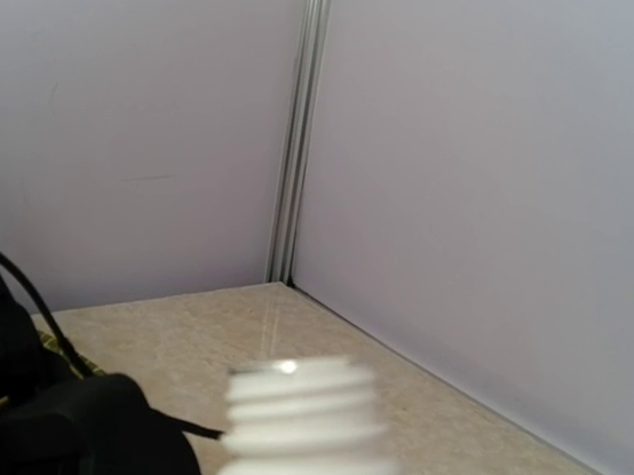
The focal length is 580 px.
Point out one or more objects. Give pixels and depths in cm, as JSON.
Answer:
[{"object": "white bottle", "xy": [304, 444], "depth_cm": 7.4}]

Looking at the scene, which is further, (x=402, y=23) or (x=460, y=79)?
(x=402, y=23)

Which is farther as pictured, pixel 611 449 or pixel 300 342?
pixel 300 342

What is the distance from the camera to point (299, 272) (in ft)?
3.408

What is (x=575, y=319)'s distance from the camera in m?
0.641

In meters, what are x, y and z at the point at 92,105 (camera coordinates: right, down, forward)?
(-0.309, -0.182, 0.763)

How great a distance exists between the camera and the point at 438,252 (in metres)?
0.793

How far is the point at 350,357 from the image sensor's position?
78.4 cm

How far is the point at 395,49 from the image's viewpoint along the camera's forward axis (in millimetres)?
830

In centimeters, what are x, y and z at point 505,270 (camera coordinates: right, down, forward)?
(23.6, 4.1, 71.4)

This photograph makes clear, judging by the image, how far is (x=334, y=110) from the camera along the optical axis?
940 mm

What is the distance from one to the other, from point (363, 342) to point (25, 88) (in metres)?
0.579

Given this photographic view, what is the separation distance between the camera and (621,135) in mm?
587

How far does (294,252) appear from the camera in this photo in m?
1.048

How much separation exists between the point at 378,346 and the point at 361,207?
217 millimetres

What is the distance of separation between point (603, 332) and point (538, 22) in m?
0.370

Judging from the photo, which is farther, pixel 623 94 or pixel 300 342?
pixel 300 342

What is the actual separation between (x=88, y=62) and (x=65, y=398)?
2.161ft
